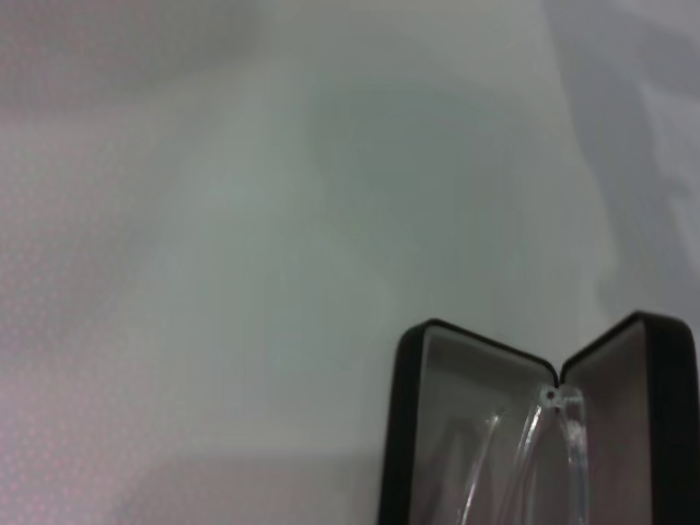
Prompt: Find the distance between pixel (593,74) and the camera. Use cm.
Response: 32.7

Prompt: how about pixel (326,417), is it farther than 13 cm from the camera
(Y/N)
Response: Y

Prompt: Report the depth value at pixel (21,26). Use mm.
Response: 199

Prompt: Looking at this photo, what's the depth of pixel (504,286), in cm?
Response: 26.4

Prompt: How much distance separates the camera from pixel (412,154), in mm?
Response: 258

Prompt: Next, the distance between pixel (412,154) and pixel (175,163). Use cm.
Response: 9.3

